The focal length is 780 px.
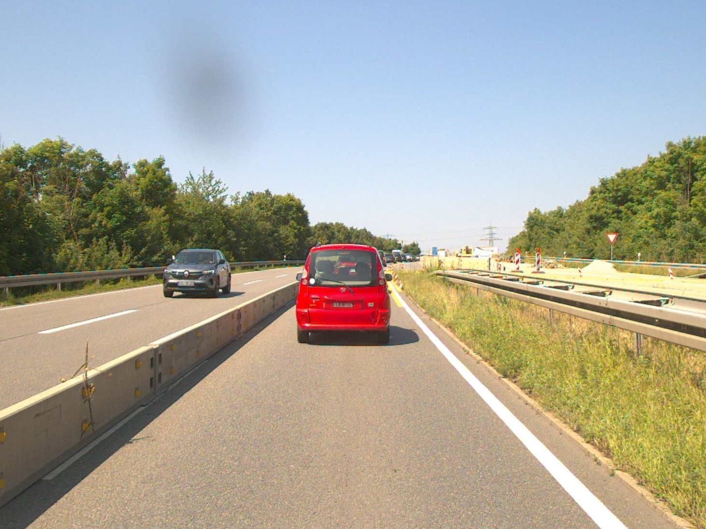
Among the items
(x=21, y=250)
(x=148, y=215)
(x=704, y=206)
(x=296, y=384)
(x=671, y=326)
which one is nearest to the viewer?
(x=671, y=326)

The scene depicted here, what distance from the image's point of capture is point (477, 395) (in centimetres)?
852

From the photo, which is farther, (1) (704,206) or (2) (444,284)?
(1) (704,206)

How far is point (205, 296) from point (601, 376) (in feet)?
69.7

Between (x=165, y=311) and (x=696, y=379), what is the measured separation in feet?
50.6

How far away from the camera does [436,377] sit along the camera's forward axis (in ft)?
32.3

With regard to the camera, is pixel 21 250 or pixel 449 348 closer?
pixel 449 348

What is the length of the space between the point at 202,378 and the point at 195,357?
0.82m

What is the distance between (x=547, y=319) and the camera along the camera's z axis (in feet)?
40.9

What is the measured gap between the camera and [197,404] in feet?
26.2

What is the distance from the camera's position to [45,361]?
1085cm

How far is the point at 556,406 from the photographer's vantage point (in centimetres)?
728

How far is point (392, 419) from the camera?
24.1ft

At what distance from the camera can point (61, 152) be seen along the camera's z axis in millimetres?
44317

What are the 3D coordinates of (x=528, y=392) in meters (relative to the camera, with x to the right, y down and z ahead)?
(1.90, 1.32, 8.47)

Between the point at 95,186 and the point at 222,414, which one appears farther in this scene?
the point at 95,186

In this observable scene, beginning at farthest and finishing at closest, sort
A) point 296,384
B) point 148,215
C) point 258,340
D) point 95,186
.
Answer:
point 148,215, point 95,186, point 258,340, point 296,384

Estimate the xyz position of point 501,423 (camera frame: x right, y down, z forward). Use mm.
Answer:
(1362, 1390, 7175)

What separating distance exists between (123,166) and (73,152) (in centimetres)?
1028

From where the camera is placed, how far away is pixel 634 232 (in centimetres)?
6721

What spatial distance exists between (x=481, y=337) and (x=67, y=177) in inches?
1551

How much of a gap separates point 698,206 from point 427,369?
182 feet

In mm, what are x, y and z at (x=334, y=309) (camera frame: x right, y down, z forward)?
(-302, 703, 12821)
